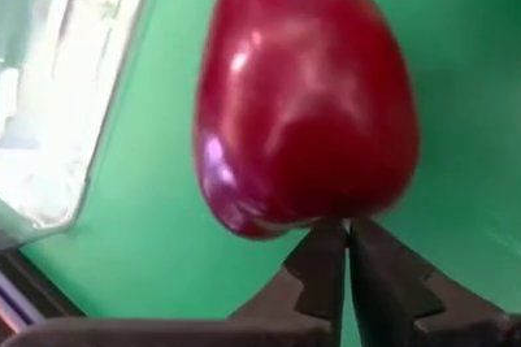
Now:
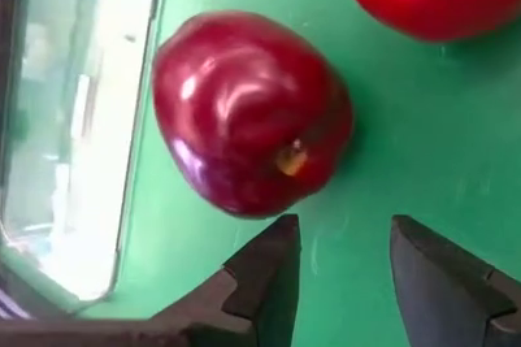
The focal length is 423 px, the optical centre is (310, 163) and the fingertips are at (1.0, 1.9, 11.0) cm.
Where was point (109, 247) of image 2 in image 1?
[78, 175]
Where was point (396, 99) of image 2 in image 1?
[476, 60]
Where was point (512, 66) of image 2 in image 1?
out of view
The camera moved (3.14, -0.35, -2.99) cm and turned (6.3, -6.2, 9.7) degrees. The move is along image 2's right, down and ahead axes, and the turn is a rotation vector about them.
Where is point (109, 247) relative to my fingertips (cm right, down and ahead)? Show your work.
Same point in image 1: (78, 175)
Lens distortion: small
Without the rotation = (78, 175) rotated by (-6.3, 6.2, -9.7) degrees = (140, 254)
Disparity in x = 140 − 109 = 31 px
Pixels from centre = 140 − 310 = -170 px
Depth = (focal length × move right − pixels from centre × move ahead) / disparity = (423 × 3.14 − (-170) × (-2.99)) / 31 = (1328.22 − 508.3) / 31 = 819.92 / 31 = 26.4 cm
Right of the camera = (x − centre x) × depth / focal length = (109 − 310) × 26.4 / 423 = -12.5 cm
Down from the camera = (y − centre y) × depth / focal length = (247 − 163) × 26.4 / 423 = 5.2 cm
Offset = (right, down, depth) − fingertips = (-12.5, 5.2, 26.4) − (1.0, 1.9, 11.0) = (-13.5, 3.3, 15.4) cm
Is that point where the fingertips would close? no
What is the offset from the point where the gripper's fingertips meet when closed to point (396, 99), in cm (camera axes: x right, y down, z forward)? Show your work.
Same point in image 1: (476, 60)
Lens distortion: small
Without the rotation = (476, 60) rotated by (-6.3, 6.2, -9.7) degrees = (510, 74)
Disparity in x = 510 − 396 = 114 px
Pixels from centre = 510 − 310 = 200 px
Depth = (focal length × move right − pixels from centre × move ahead) / disparity = (423 × 3.14 − 200 × (-2.99)) / 114 = (1328.22 − (-598)) / 114 = 1926.22 / 114 = 16.9 cm
Right of the camera = (x − centre x) × depth / focal length = (396 − 310) × 16.9 / 423 = 3.4 cm
Down from the camera = (y − centre y) × depth / focal length = (99 − 163) × 16.9 / 423 = -2.6 cm
Offset = (right, down, depth) − fingertips = (3.4, -2.6, 16.9) − (1.0, 1.9, 11.0) = (2.4, -4.5, 5.9) cm
Is that point where the fingertips would close? no
